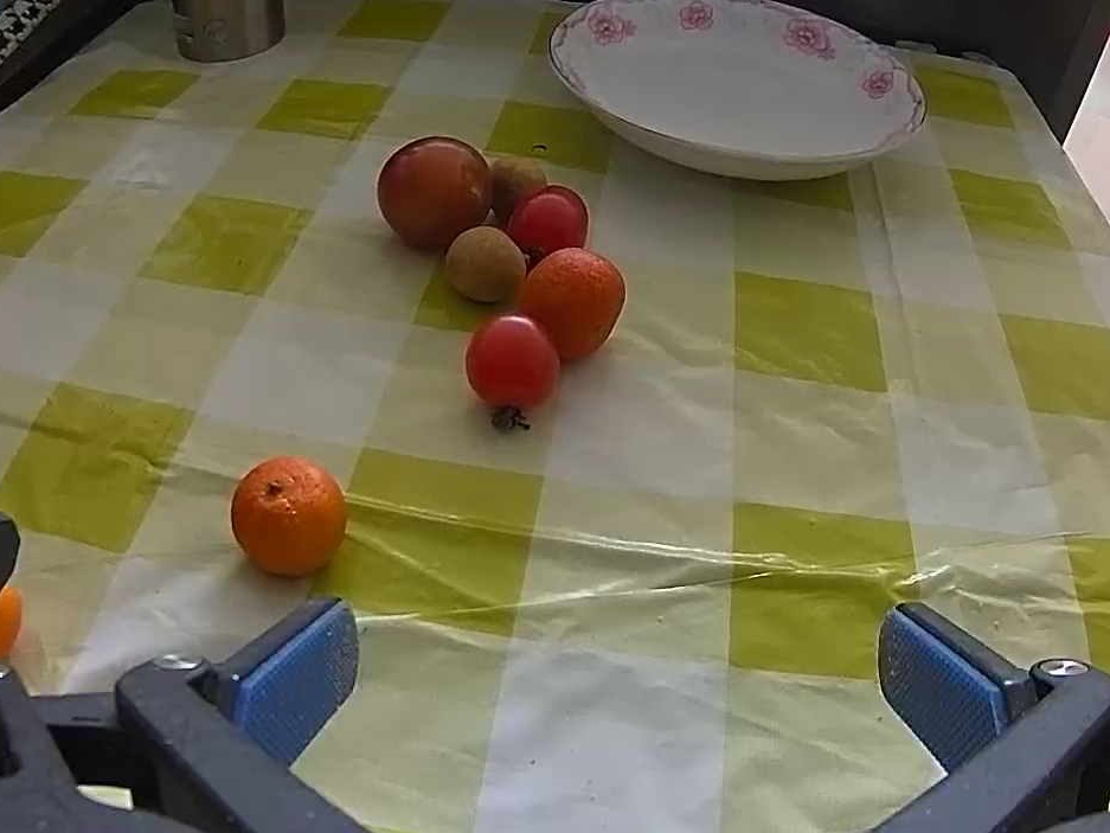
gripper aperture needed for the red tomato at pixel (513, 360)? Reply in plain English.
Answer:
For the red tomato at pixel (513, 360), the width is 2.9 cm.
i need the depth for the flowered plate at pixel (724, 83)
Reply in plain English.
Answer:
Measured from the camera, the flowered plate at pixel (724, 83) is 43.5 cm away.
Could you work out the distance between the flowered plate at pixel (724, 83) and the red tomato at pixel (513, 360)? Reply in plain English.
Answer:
From the flowered plate at pixel (724, 83) to the red tomato at pixel (513, 360) it is 24.6 cm.
